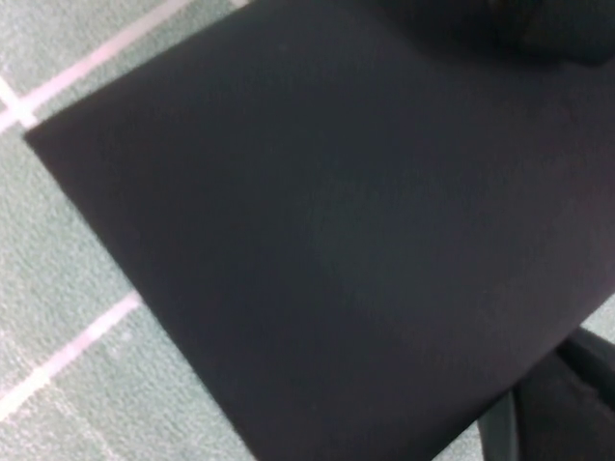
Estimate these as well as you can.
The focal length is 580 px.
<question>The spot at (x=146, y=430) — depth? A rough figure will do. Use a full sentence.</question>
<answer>From the viewpoint of this photo, the spot at (x=146, y=430) is 10 cm away.</answer>
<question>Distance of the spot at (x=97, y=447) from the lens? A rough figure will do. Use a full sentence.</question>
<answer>In camera coordinates, the spot at (x=97, y=447) has a depth of 10 cm.</answer>
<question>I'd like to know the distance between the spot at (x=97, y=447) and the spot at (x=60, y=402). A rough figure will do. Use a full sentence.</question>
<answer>As the crow flies, the spot at (x=97, y=447) to the spot at (x=60, y=402) is 1 cm.</answer>
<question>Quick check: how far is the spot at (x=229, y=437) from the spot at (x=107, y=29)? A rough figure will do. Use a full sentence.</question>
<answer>Taking depth into account, the spot at (x=229, y=437) and the spot at (x=107, y=29) are 8 cm apart.</answer>
